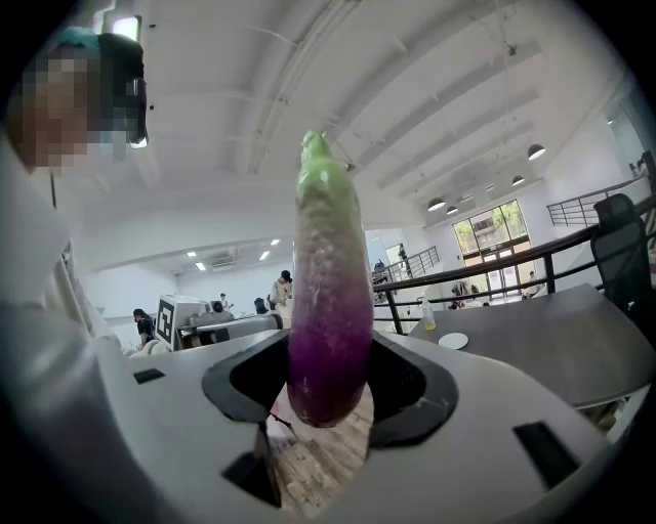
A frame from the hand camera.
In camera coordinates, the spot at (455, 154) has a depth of 10.8 feet.
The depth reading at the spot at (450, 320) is 2.7 feet.
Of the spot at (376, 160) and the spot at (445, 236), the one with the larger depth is the spot at (445, 236).
